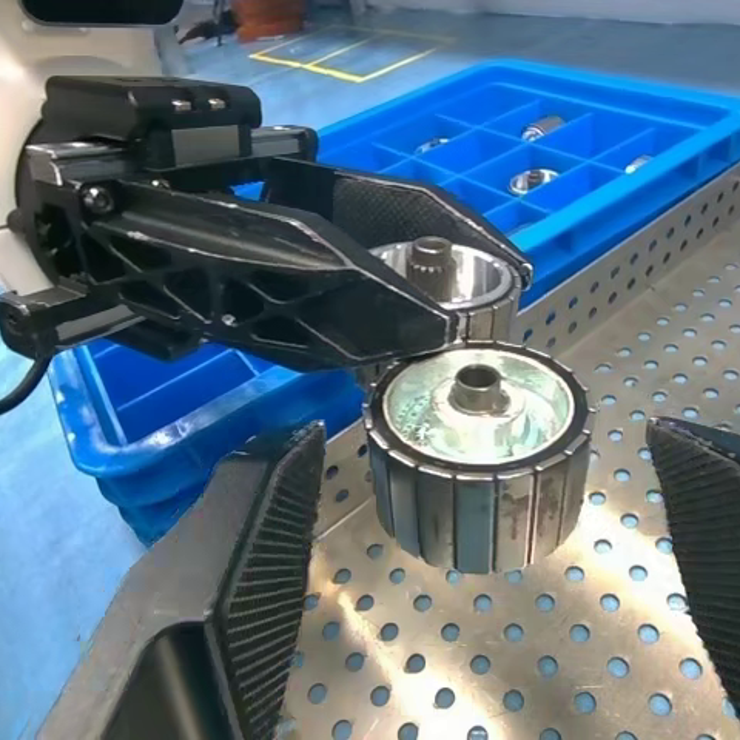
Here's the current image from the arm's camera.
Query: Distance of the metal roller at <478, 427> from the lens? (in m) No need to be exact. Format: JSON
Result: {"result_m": 0.10}
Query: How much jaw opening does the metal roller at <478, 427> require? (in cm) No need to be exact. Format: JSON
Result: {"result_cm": 4}
